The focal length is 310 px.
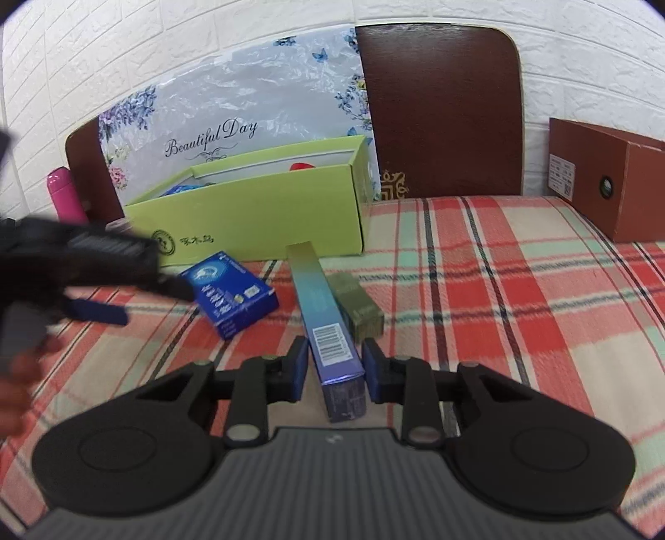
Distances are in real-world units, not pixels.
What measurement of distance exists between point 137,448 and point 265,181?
245 mm

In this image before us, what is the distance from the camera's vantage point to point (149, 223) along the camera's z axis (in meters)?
0.310

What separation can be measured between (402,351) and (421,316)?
36 millimetres

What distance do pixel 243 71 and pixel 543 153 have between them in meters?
0.443

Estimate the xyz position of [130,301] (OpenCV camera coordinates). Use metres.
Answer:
(-0.227, 0.036, 0.291)

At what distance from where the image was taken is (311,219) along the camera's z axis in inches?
10.87

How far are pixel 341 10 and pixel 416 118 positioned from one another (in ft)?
0.606

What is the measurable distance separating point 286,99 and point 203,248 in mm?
222

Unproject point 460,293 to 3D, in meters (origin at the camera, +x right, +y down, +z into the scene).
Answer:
(0.099, 0.019, 0.227)

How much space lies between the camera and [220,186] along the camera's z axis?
0.886 ft

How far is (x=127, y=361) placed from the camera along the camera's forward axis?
0.212 metres

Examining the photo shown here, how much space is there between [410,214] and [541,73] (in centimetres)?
30.0

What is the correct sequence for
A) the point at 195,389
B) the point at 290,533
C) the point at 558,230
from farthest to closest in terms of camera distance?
the point at 558,230, the point at 195,389, the point at 290,533

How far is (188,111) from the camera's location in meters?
0.384

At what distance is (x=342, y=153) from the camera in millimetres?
384

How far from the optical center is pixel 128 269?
0.126 m

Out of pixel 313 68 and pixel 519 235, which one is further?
pixel 313 68

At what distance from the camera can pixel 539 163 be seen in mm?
363

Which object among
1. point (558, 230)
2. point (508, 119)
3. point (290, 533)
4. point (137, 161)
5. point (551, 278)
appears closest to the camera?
point (290, 533)

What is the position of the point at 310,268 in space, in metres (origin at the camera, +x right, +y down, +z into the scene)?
(-0.012, 0.000, 0.173)

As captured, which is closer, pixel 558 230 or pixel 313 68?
pixel 558 230

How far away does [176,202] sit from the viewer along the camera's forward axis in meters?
0.288
